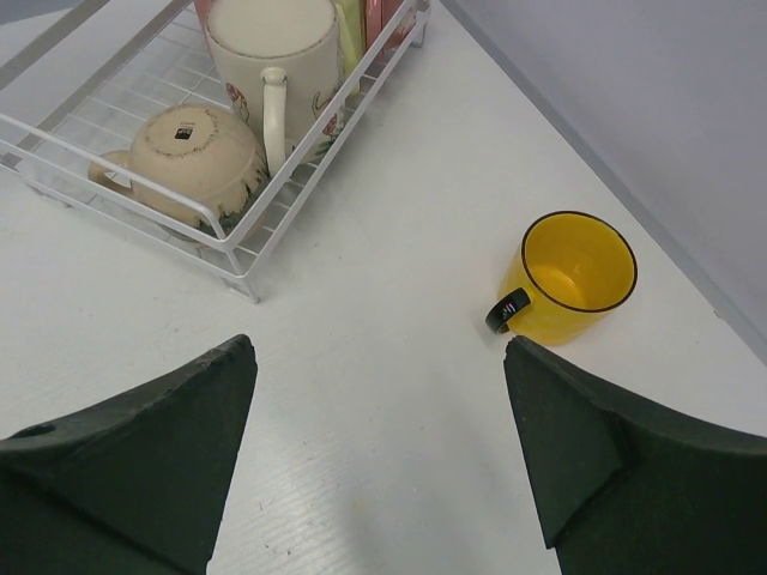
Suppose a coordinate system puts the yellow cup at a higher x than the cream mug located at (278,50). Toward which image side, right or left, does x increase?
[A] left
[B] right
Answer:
B
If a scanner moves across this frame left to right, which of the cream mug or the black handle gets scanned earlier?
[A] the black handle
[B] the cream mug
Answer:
B
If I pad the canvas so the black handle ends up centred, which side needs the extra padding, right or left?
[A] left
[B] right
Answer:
B
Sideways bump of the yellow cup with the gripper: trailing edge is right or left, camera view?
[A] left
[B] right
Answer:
A
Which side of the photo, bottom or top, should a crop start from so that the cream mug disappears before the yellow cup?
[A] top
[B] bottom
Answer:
A
